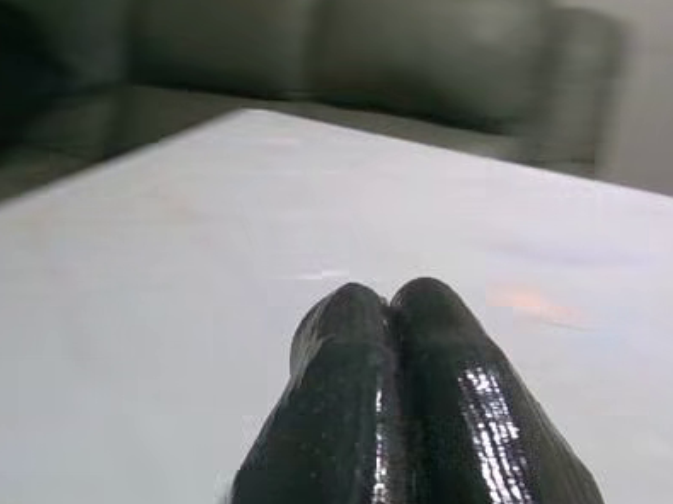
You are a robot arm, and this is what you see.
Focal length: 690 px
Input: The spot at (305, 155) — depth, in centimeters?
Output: 83.9 cm
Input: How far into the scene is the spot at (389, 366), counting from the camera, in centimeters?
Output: 7.4 cm
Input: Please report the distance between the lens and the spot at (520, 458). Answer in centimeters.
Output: 6.3 cm
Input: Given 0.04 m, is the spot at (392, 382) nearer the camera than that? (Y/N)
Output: N
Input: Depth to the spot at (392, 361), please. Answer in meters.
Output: 0.076 m
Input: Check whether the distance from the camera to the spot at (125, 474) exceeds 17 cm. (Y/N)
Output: Y
